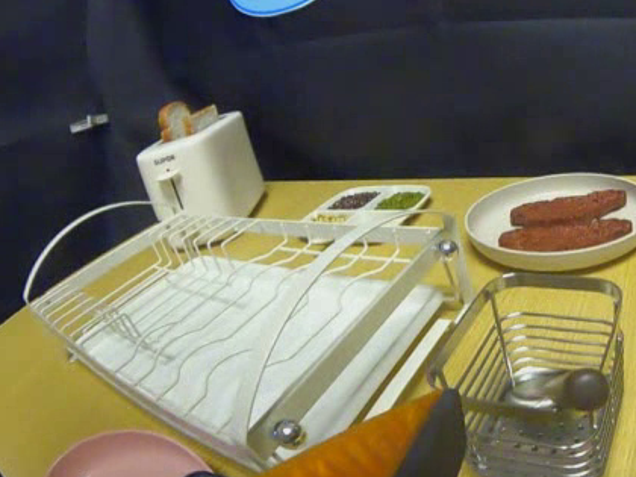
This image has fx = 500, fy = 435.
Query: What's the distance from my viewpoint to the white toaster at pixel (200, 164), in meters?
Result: 0.683 meters
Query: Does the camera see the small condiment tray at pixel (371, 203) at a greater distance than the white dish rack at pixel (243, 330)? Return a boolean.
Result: true
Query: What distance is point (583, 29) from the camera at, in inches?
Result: 22.0 inches
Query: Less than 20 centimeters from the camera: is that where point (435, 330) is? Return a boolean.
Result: false
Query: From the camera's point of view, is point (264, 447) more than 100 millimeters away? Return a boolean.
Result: true
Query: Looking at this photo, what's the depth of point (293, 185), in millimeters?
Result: 917 millimeters
